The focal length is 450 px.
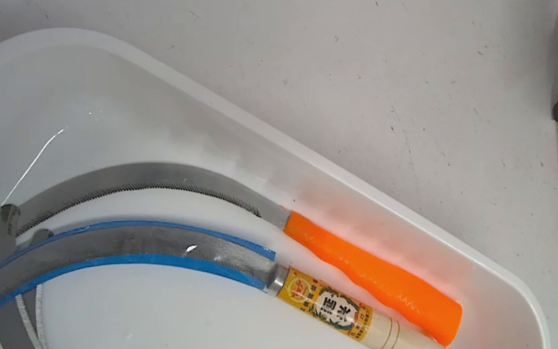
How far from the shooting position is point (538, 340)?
10.90 inches

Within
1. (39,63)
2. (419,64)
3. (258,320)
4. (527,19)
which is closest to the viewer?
(39,63)

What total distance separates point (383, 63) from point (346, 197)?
136 mm

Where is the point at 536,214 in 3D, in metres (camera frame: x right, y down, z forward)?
(0.229, 0.033, 0.374)

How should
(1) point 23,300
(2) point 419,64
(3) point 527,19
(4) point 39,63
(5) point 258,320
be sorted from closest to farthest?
(4) point 39,63 → (1) point 23,300 → (5) point 258,320 → (2) point 419,64 → (3) point 527,19

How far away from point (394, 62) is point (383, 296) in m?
0.172

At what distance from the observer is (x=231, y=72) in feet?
1.044

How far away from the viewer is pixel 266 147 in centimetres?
25.7

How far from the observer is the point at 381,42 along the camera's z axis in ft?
1.166

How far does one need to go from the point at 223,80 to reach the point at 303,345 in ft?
0.580

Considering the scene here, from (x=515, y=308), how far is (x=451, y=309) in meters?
0.043

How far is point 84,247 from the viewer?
27.0 centimetres

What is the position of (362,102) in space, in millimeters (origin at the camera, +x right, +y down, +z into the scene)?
(68, -52, 343)

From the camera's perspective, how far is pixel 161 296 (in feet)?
0.952

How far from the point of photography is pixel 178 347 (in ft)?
0.947

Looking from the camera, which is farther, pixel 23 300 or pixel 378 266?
pixel 378 266

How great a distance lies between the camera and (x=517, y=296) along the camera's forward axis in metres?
0.278

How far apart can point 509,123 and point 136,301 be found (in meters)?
0.326

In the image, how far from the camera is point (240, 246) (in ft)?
0.966

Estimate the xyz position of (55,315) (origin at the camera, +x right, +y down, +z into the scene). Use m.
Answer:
(-0.122, 0.074, 0.275)

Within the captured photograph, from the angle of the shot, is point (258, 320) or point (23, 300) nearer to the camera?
point (23, 300)

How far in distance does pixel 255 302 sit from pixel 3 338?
13.6 centimetres

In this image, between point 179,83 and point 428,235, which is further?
point 428,235
